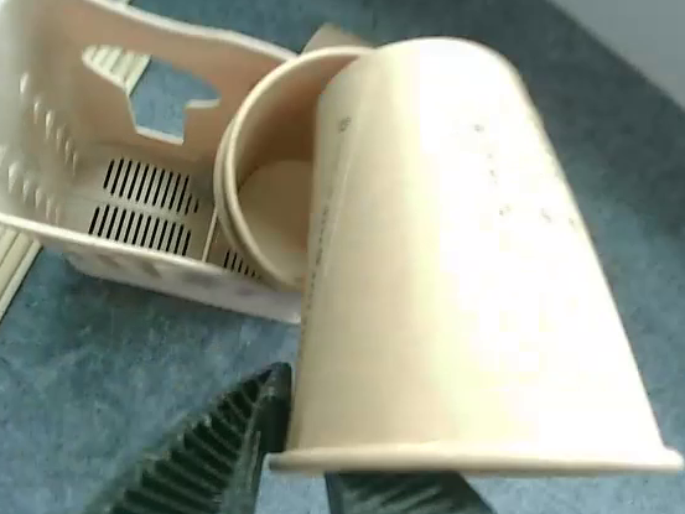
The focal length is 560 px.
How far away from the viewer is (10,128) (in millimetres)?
185

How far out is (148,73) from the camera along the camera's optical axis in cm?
32.0

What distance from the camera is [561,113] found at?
0.402 meters

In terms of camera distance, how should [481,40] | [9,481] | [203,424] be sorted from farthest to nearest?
[481,40] > [9,481] > [203,424]

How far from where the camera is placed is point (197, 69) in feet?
0.634

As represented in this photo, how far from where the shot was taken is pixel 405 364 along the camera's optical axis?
0.093 metres

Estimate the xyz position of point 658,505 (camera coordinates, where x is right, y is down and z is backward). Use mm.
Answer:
(207, 163, -365)

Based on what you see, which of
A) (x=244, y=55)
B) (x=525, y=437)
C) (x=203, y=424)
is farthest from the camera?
(x=244, y=55)

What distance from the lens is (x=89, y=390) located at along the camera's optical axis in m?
0.280

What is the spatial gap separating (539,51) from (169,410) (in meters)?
0.344

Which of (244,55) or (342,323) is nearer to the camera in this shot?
(342,323)

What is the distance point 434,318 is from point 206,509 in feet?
0.155

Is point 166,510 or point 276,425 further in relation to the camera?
point 276,425

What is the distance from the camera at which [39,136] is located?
213 mm

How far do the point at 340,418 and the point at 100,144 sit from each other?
0.752ft

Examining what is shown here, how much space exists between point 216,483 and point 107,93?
18.4 cm

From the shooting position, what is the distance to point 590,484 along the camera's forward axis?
354 mm

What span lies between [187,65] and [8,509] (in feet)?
0.740

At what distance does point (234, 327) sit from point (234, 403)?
0.199m

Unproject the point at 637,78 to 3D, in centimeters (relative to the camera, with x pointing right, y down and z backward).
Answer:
(22.2, -13.4, -42.9)

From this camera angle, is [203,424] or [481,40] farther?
[481,40]

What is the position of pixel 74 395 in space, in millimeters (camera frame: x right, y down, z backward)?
(-134, 70, -278)

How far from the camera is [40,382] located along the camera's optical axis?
0.901ft
